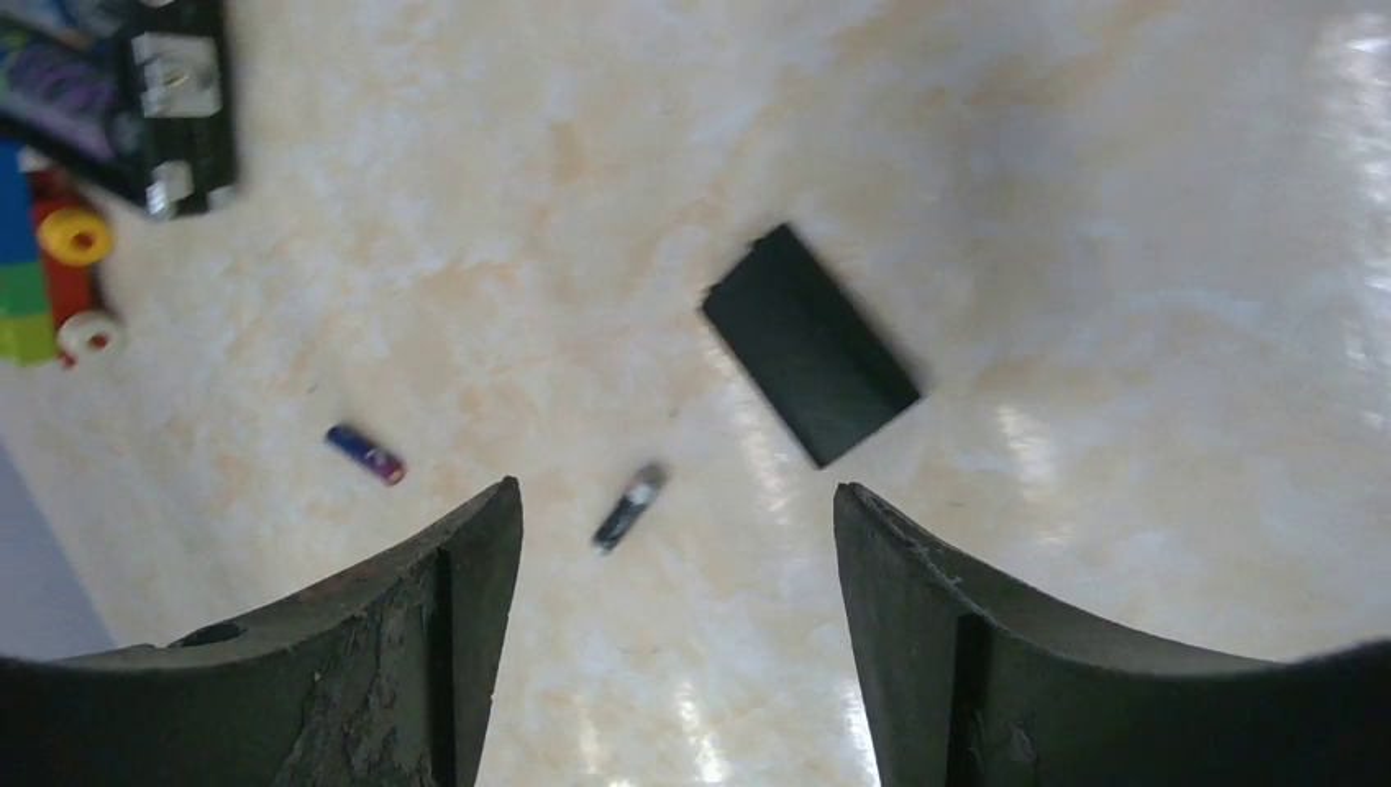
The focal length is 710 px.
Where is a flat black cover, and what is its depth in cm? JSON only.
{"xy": [811, 345], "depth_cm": 19.8}
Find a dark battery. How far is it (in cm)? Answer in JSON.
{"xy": [630, 505], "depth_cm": 25.3}
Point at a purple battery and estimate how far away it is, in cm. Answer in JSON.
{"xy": [364, 454], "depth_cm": 32.4}
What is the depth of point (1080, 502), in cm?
18.3
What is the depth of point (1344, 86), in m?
0.134
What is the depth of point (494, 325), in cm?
26.7
